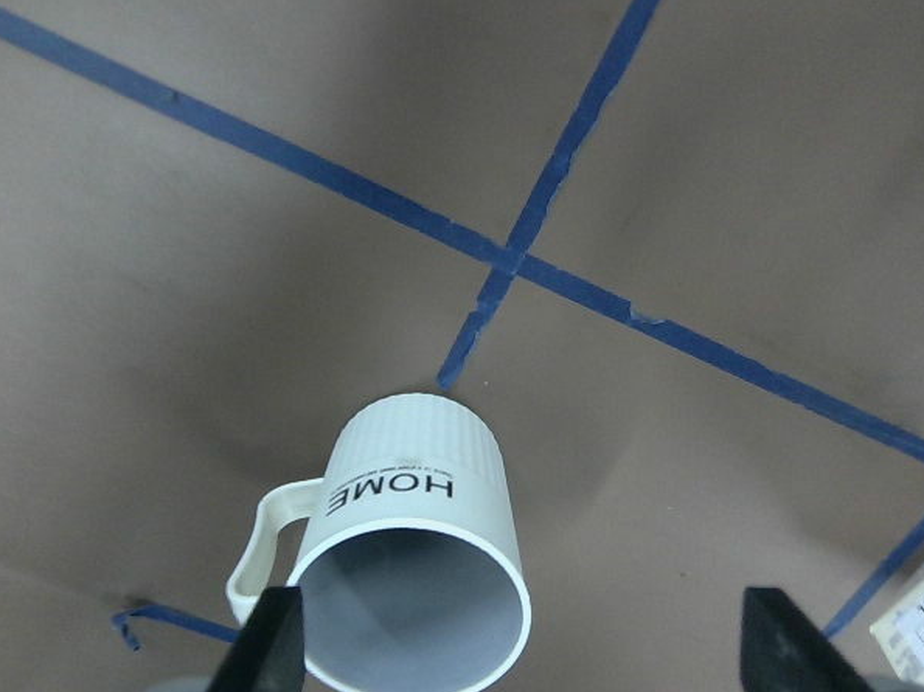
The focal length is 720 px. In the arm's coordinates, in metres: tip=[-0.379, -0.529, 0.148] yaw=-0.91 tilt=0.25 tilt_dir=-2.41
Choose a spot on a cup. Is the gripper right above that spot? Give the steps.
Cup: at (413, 522)
Going straight down, the gripper lands at: (482, 349)
Gap right in the picture ≈ -0.027 m
Gap up in the picture ≈ -0.021 m
Picture right, in the arm's axes = (cos(yaw), sin(yaw)) = (cos(-0.91), sin(-0.91)) = (0.614, -0.790)
Picture up, in the arm's axes = (-sin(yaw), cos(yaw)) = (0.790, 0.614)
Move = gap right · picture right + gap up · picture up = -0.027 · (0.614, -0.790) + (-0.021) · (0.790, 0.614) = (-0.033, 0.008) m
Goal = tip + move = (-0.379, -0.529) + (-0.033, 0.008) = (-0.412, -0.521) m
Length of the move = √((-0.033)² + 0.008²) = 0.034 m
Lined up (within 0.02 m)? 0.034 ≥ 0.02, so no
